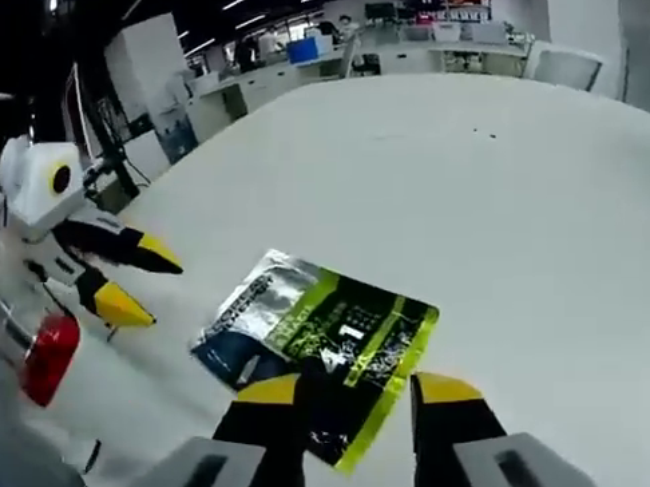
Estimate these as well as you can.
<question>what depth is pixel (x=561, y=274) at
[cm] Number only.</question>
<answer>15.2</answer>
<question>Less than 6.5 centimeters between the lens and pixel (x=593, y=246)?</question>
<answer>No</answer>
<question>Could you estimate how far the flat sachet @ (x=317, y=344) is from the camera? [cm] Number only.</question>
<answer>17.2</answer>
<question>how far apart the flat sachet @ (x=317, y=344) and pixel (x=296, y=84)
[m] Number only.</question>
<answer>2.660</answer>
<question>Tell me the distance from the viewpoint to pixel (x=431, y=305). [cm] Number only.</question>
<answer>17.1</answer>
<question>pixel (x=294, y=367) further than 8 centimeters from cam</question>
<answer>Yes</answer>
